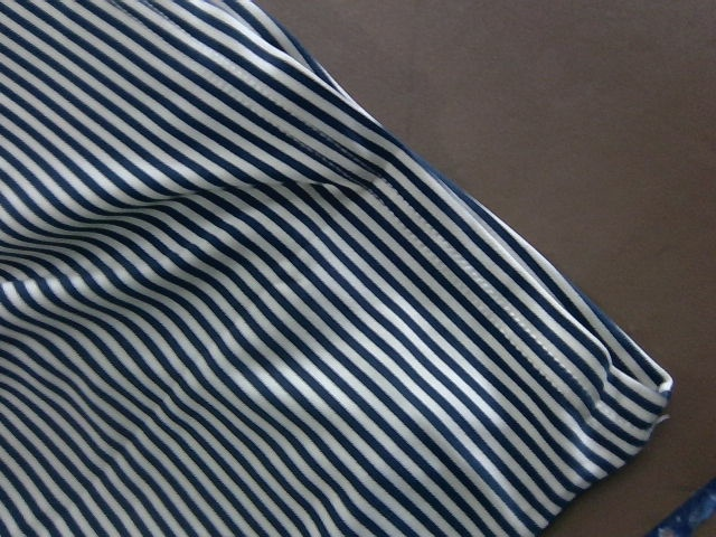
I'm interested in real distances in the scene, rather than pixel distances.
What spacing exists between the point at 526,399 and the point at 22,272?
189 mm

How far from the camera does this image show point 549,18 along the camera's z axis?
180 millimetres

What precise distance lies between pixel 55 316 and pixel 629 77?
0.721 ft

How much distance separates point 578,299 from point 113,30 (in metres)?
0.190

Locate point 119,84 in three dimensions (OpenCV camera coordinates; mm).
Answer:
(-87, -66, 187)

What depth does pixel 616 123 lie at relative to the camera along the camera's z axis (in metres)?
0.177

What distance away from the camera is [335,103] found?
0.177 meters

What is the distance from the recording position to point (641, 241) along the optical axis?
0.175 m

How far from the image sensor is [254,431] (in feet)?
0.603

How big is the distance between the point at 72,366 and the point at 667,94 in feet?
0.760

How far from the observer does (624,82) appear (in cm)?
17.7

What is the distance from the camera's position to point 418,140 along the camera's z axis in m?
0.182

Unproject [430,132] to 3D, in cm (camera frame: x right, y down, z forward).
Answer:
(2.5, -4.7, 18.2)

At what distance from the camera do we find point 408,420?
0.176m

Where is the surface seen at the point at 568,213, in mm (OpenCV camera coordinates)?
(72, -18, 178)

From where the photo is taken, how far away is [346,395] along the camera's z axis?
0.179m

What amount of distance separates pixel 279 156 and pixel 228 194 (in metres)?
0.023

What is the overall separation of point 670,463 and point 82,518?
207 millimetres
